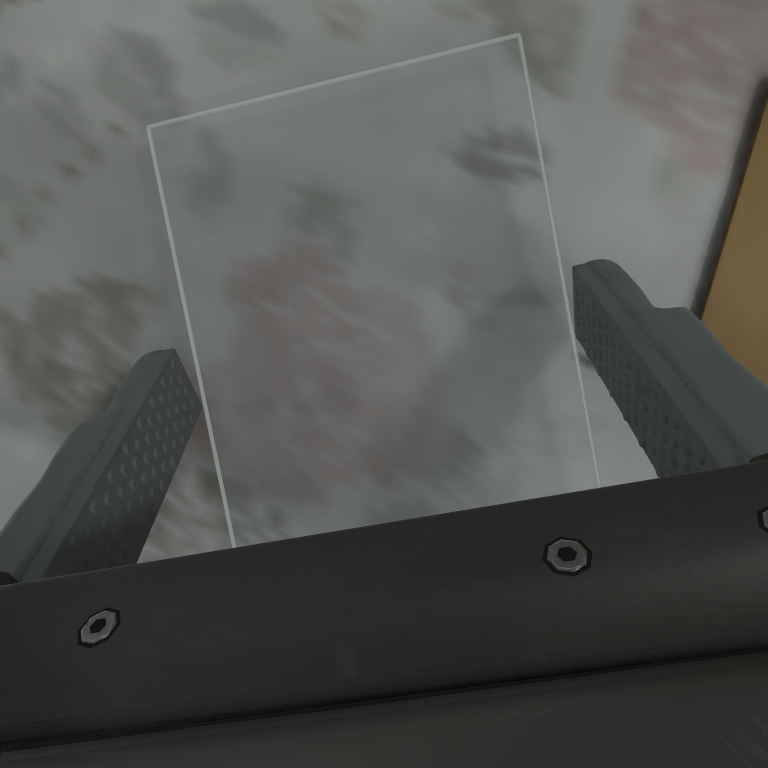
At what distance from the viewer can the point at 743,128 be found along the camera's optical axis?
155mm

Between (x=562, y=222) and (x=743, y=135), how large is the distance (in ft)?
0.169

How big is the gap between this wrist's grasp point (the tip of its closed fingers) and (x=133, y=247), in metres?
0.081

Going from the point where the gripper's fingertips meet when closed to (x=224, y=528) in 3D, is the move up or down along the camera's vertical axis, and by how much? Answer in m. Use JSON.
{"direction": "down", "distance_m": 0.055}

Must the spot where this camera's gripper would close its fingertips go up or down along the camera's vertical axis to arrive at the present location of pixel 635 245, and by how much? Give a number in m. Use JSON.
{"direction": "up", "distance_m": 0.027}

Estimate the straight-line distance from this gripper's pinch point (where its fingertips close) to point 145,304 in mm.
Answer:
74

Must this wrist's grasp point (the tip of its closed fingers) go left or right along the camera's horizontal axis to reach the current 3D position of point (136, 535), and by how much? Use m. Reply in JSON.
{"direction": "left", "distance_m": 0.048}

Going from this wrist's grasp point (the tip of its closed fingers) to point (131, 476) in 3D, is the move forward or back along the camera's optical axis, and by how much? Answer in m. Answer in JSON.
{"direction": "back", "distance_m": 0.031}

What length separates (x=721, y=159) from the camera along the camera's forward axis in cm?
15.6

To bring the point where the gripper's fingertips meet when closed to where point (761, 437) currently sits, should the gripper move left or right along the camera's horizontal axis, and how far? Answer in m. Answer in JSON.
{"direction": "right", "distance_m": 0.055}

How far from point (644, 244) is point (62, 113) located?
173mm

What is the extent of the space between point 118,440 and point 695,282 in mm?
150

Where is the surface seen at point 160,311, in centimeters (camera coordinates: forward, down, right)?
(17.6, -2.2, -6.7)

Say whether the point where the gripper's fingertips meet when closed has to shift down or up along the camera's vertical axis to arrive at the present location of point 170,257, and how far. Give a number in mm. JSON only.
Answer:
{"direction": "up", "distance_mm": 26}

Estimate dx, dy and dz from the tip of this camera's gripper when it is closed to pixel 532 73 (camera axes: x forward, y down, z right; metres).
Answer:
(0.007, -0.074, 0.043)

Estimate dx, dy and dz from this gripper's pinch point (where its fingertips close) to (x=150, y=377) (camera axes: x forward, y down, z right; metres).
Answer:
(-0.012, 0.010, -0.054)

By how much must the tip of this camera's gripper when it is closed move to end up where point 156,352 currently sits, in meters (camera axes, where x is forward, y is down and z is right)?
(-0.002, 0.003, -0.056)

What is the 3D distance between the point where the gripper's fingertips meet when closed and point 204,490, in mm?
73

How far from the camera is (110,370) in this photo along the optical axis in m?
0.178

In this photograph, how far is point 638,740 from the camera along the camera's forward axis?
1.69 inches
